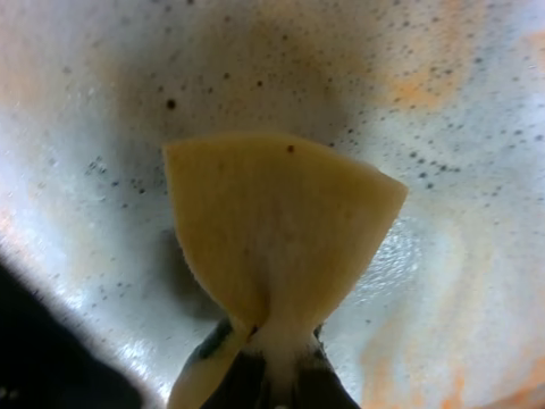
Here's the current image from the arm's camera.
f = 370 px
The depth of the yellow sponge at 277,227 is 8.7 cm.
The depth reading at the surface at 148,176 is 10.6 cm.
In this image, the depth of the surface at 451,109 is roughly 10.5 cm.
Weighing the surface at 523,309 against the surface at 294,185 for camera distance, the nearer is the surface at 294,185.
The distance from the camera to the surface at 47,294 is 11.8 cm.
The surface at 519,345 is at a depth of 15.1 cm.
